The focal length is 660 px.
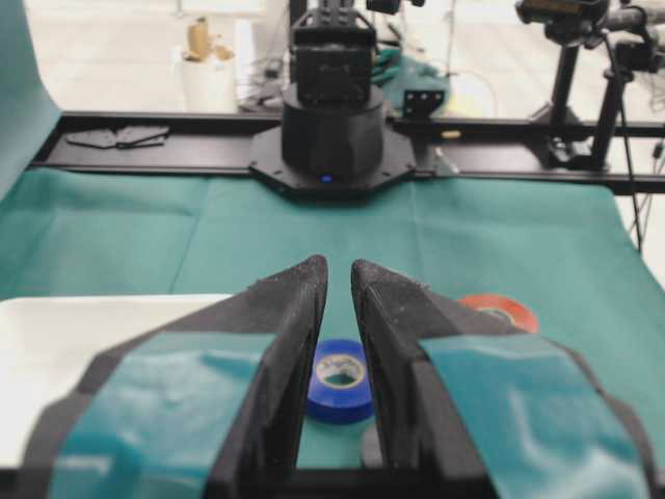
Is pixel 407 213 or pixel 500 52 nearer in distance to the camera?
pixel 407 213

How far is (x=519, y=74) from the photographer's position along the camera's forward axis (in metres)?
3.169

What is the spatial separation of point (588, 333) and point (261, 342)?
0.543m

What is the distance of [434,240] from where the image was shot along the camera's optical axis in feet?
2.323

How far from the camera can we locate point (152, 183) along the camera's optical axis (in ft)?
2.620

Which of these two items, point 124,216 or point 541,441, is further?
point 124,216

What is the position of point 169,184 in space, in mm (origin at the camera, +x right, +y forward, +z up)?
(-184, 799, 73)

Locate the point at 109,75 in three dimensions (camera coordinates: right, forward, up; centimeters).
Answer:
(-94.7, 294.3, 75.5)

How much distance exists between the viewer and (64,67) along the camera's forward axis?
3031mm

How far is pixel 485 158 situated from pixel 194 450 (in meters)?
0.843

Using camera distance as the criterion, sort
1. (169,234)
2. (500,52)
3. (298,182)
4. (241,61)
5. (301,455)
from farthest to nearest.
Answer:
(500,52) → (241,61) → (298,182) → (169,234) → (301,455)

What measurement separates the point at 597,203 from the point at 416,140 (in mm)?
257

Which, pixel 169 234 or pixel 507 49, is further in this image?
pixel 507 49

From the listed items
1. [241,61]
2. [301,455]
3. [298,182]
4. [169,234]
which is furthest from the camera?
[241,61]

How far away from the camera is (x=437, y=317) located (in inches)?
4.35

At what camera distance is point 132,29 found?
3.564m

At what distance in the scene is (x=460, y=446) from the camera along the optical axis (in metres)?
0.079

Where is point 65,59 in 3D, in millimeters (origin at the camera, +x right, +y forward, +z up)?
(-1212, 3121, 876)

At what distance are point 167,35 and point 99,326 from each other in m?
3.221

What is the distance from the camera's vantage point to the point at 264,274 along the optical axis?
648mm

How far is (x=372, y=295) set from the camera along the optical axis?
0.129 metres

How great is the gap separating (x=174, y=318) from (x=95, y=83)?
257.0cm

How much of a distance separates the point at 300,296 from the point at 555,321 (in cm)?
51.7
